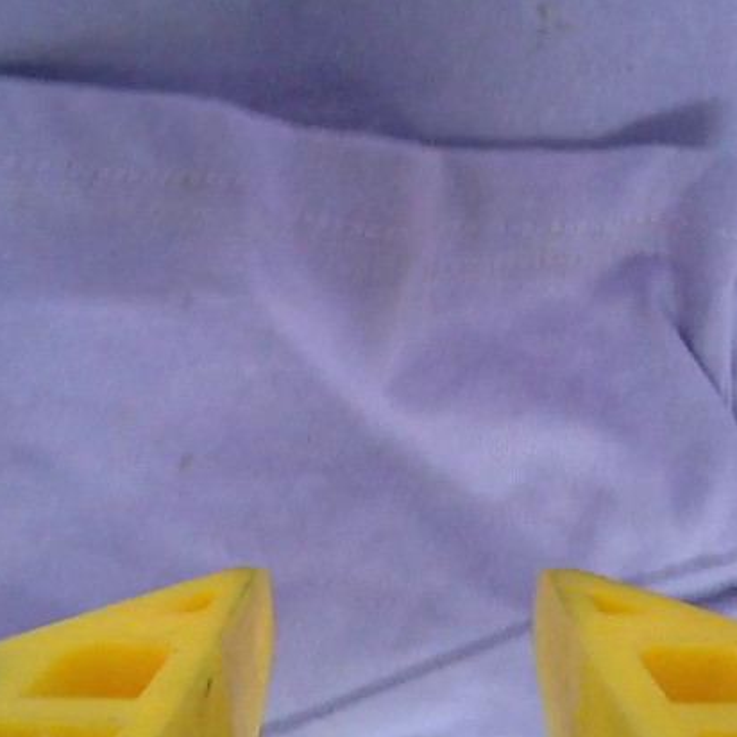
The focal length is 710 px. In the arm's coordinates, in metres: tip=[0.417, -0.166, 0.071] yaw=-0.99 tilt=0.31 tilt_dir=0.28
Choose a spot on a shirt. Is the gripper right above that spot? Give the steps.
Shirt: pixel (358, 358)
Where the gripper would land: (378, 424)
Offset right in the image: about -0.004 m
Offset up in the image: about 0.014 m
Image right, in the arm's axes = (cos(yaw), sin(yaw)) = (cos(-0.99), sin(-0.99)) = (0.549, -0.836)
Image up, in the arm's axes = (-sin(yaw), cos(yaw)) = (0.836, 0.549)
Move = offset right * image right + offset up * image up = -0.004 * (0.549, -0.836) + 0.014 * (0.836, 0.549) = (0.010, 0.011) m
Goal = tip + move = (0.417, -0.166) + (0.010, 0.011) = (0.427, -0.155) m
Distance to move = sqrt(0.010^2 + 0.011^2) = 0.015 m
Lined up (within 0.02 m)? 0.015 < 0.02, so yes
